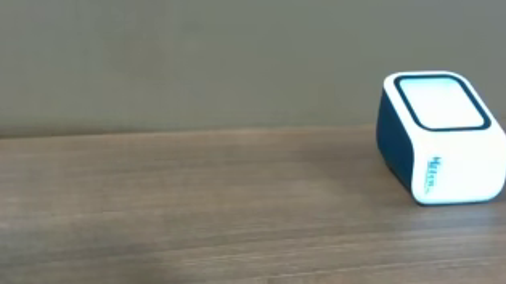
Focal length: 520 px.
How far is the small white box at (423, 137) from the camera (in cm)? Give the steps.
Physical size ≈ 11.5 cm
Opposite edges: (378, 140), (505, 134)
Size in pixels = √((505 − 378)² + (140 − 134)²) = 127 px
Depth = focal length × physical size / size in pixels = 520 × 11.5 / 127 = 47.1 cm
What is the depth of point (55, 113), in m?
0.615
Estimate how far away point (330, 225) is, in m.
0.449
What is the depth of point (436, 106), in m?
0.485
